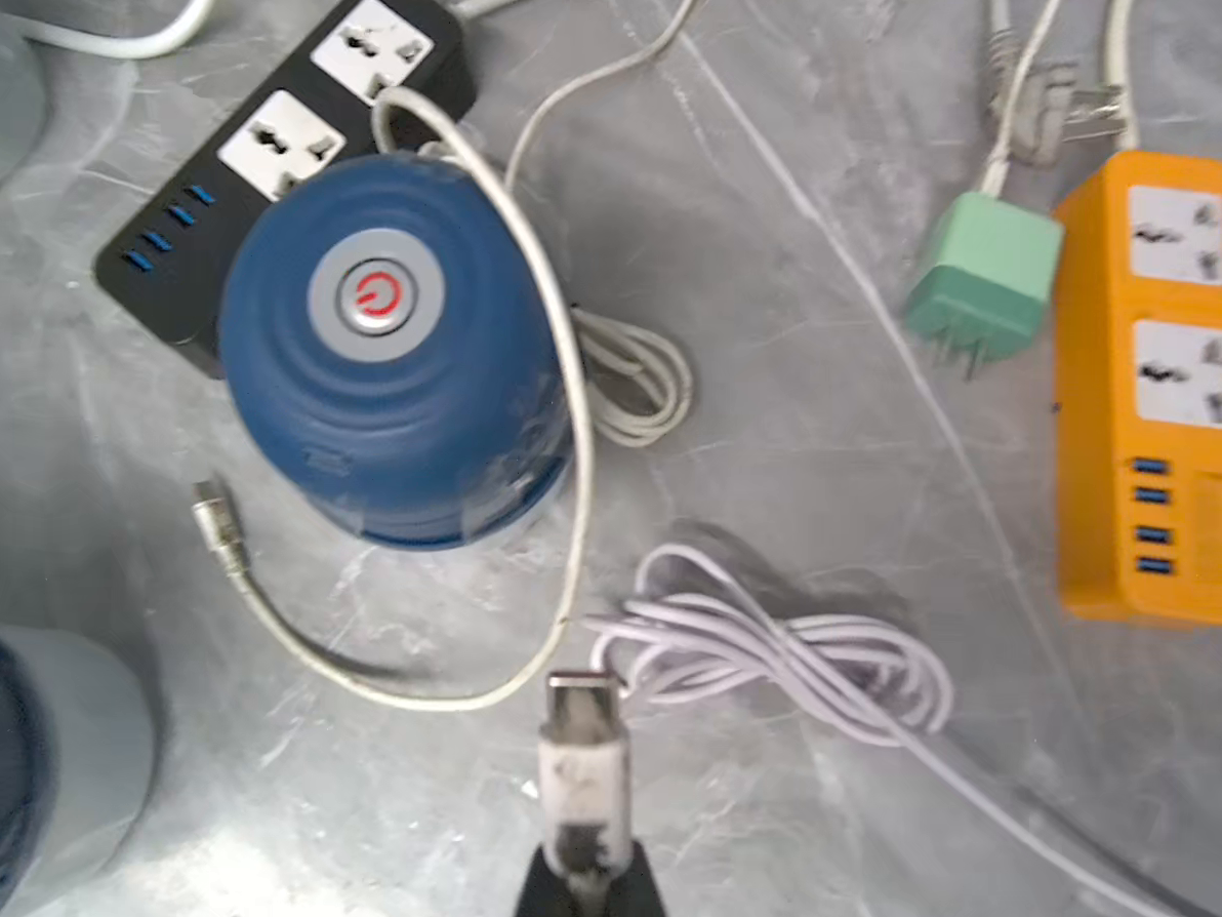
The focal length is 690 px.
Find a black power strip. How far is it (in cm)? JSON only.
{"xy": [390, 32], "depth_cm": 26.5}
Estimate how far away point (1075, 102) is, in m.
0.290
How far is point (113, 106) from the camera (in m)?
0.293
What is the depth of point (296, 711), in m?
0.244
